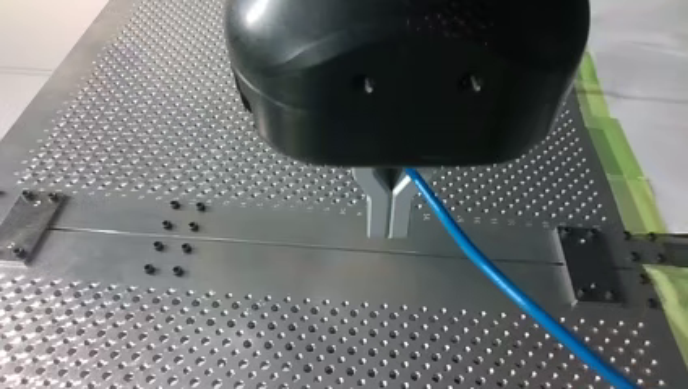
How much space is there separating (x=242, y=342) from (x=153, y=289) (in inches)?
4.54

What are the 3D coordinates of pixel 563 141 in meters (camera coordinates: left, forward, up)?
(-0.294, 0.680, 0.094)

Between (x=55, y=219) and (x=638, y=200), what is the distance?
0.692 meters

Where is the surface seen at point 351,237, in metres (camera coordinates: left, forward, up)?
(-0.002, 0.560, -0.031)

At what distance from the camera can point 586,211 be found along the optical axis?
0.598 metres

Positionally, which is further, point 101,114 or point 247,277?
point 101,114

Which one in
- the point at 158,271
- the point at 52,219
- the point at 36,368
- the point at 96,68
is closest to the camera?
the point at 36,368

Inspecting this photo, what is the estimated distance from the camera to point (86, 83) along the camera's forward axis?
2.381ft

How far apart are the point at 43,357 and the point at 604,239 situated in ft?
1.958

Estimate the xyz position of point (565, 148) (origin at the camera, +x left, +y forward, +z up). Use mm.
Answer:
(-293, 671, 84)

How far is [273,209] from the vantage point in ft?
1.907

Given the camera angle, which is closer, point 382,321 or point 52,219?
point 382,321

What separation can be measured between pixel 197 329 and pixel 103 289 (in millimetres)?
112

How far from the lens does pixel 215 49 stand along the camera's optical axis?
2.611 feet

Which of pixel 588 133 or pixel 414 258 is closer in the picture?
pixel 414 258

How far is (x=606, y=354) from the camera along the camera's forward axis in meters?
0.479

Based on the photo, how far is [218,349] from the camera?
0.467 meters

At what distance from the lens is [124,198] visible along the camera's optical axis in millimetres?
585

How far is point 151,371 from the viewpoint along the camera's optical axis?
45.1cm

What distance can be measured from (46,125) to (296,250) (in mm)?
399

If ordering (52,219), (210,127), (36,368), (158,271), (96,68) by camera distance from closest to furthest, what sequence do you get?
(36,368)
(158,271)
(52,219)
(210,127)
(96,68)

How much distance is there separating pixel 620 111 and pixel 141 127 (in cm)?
68.5

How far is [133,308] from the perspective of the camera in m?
0.491
